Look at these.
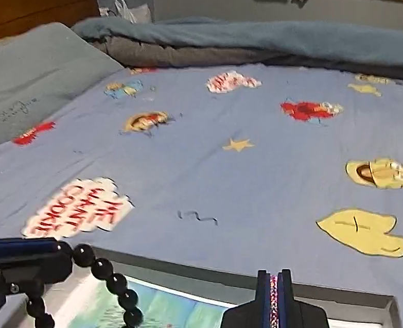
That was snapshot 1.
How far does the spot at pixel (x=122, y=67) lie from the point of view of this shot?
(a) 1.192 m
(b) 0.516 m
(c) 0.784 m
a
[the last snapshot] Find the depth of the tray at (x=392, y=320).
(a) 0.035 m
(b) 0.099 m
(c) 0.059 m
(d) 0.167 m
d
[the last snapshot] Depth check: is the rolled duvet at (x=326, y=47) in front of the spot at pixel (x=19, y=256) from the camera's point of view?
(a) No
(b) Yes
a
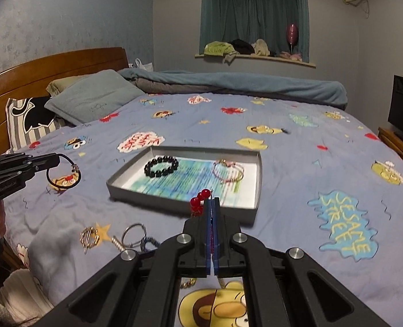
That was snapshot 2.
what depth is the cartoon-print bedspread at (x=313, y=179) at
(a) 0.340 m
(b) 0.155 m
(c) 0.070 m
a
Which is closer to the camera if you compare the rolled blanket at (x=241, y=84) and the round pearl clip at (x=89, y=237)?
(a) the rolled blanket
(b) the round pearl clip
b
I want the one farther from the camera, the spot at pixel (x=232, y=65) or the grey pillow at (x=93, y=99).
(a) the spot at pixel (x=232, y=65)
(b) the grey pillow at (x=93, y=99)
a
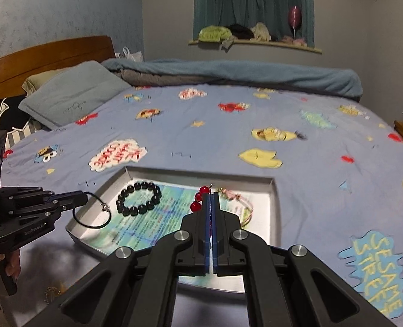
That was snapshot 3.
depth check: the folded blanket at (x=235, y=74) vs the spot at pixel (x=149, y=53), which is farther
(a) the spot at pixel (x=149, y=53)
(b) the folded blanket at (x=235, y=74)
a
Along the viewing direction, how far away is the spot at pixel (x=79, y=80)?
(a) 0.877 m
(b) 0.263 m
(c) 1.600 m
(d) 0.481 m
a
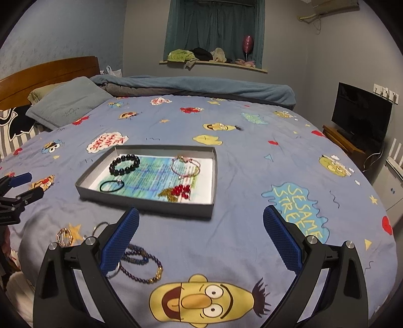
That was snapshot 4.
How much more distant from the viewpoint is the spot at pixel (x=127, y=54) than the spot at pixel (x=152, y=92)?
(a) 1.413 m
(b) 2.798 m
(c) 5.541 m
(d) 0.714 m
d
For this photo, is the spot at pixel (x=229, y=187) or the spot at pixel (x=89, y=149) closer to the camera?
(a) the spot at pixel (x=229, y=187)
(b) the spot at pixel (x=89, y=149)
a
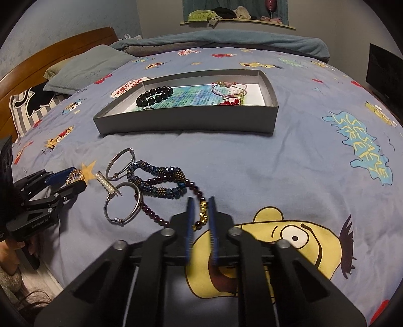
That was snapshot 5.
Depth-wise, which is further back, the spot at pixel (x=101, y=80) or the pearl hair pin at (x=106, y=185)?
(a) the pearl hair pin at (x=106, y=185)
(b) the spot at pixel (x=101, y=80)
b
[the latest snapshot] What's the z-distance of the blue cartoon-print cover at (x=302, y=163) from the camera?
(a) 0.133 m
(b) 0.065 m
a
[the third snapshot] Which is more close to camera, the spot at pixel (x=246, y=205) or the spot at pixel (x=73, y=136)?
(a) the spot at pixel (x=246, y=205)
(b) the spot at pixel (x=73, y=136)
a
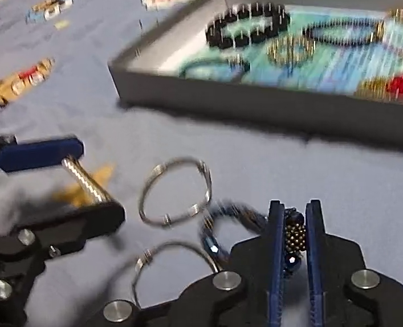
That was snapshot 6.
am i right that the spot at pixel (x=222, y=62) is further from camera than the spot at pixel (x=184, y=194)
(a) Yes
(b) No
a
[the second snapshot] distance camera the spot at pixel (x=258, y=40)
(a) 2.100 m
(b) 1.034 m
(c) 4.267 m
a
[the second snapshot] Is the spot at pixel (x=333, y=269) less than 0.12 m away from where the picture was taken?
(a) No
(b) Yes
a
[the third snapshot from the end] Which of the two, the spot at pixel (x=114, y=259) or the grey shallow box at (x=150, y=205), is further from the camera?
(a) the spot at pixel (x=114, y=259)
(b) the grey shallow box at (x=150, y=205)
b
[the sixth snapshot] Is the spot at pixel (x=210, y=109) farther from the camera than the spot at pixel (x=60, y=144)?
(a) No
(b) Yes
b
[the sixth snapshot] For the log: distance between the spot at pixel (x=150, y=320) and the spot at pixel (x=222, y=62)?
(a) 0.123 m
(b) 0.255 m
b
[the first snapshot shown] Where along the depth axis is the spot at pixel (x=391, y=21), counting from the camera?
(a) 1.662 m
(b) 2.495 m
a
